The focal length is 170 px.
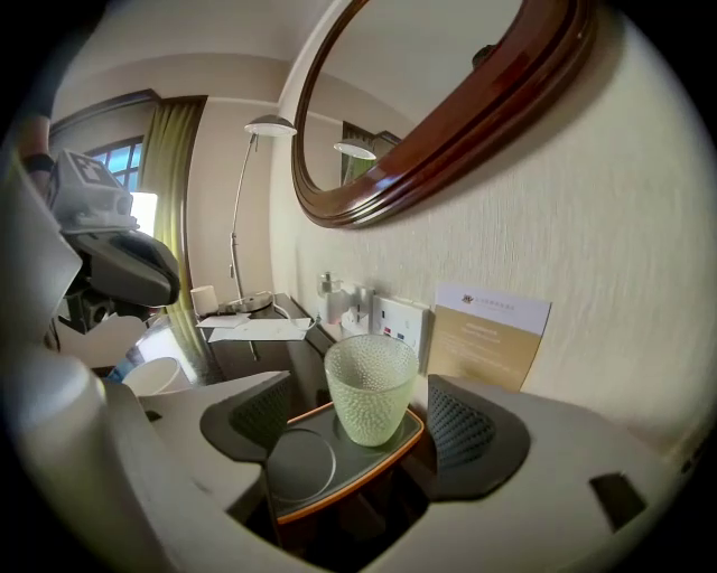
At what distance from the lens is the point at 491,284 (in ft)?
0.40

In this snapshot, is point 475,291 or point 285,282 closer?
point 475,291

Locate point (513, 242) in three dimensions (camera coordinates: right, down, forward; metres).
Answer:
(0.117, -0.037, 0.101)

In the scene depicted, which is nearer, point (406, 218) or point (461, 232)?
point (461, 232)

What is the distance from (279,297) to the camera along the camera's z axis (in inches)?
27.14

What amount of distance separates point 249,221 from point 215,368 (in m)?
1.17

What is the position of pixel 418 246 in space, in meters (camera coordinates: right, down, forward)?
(0.063, -0.048, 0.176)

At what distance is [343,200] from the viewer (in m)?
0.24

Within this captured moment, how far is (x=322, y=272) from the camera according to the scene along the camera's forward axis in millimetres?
401

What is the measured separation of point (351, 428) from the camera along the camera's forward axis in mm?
129

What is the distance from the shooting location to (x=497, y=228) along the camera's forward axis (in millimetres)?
109

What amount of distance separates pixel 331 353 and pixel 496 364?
0.497 ft

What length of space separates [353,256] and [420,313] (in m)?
0.15

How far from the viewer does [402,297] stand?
20.5cm

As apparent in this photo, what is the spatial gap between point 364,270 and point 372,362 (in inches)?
5.66

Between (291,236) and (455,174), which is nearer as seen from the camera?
(455,174)

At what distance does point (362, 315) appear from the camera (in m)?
0.27

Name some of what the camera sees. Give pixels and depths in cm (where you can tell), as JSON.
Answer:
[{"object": "orange-rimmed tray", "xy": [343, 490]}, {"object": "pebbled glass cup", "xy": [369, 390]}, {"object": "wall", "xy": [604, 245]}, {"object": "card", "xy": [489, 329], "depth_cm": 12.5}]
